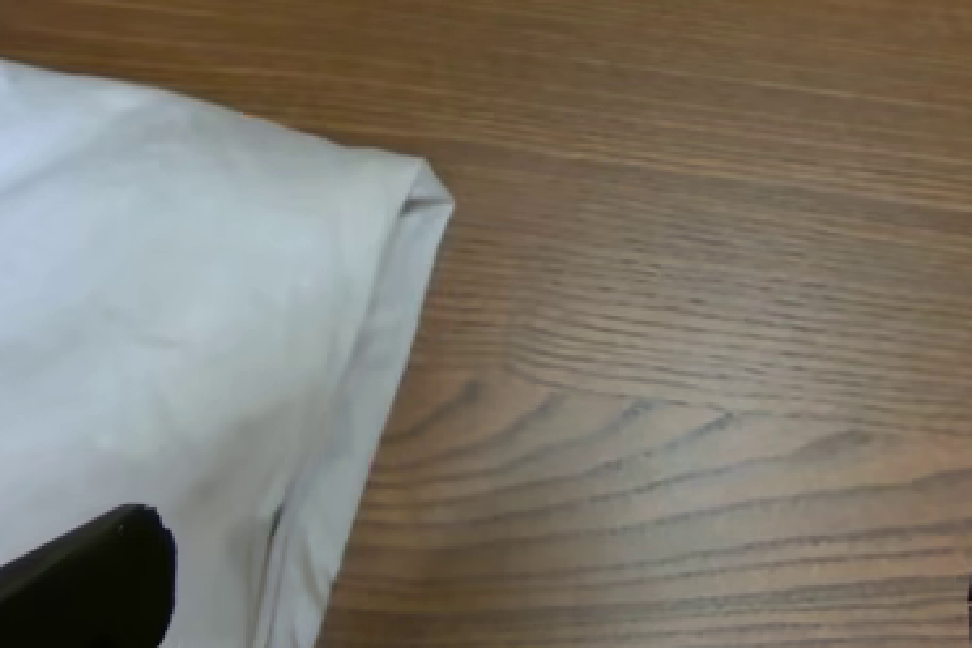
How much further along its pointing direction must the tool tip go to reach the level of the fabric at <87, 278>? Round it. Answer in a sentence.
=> Ignoring sideways offset, the fabric at <87, 278> is ahead of the fingertips along the gripper's pointing direction by 16cm.
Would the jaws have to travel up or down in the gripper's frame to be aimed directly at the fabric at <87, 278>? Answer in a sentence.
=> For pointing at the fabric at <87, 278>, the required vertical shift in the end effector's frame is down.
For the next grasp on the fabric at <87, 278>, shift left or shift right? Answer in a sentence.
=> Relative to my fingers, the fabric at <87, 278> is on my left.
